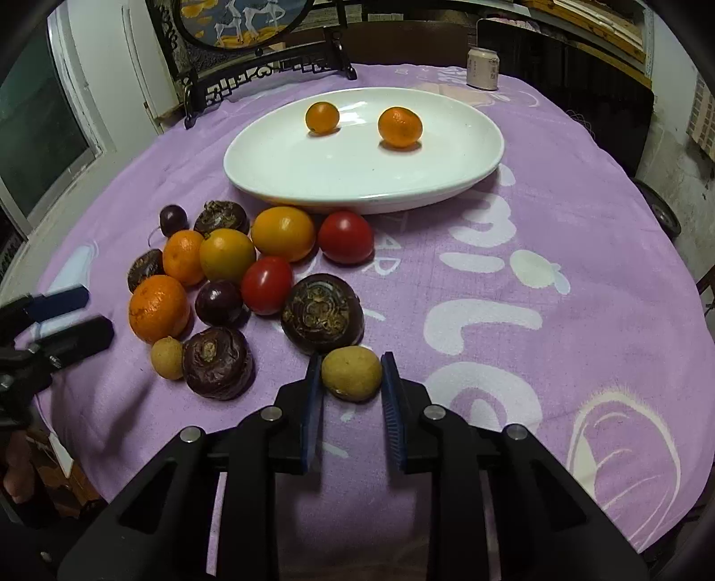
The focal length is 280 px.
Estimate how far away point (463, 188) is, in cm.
15.8
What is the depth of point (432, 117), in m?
0.259
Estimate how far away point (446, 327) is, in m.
0.136
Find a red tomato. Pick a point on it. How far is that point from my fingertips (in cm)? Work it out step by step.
Where the fingertips would meet: pixel (356, 367), depth ≈ 12.9 cm
Red tomato: pixel (267, 283), depth ≈ 13.6 cm
Ahead = object depth - fingertip depth = 13.6 - 12.9 = 0.7 cm
Right of the fingertips ≈ -4.6 cm
Down from the fingertips ≈ -4.1 cm
Straight-line distance = √(ahead² + right² + down²) = √(0.7² + (-4.6)² + (-4.1)²) = 6.2 cm
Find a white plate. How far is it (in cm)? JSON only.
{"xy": [274, 160], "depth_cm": 24.2}
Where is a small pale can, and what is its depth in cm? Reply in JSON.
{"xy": [487, 79], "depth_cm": 36.7}
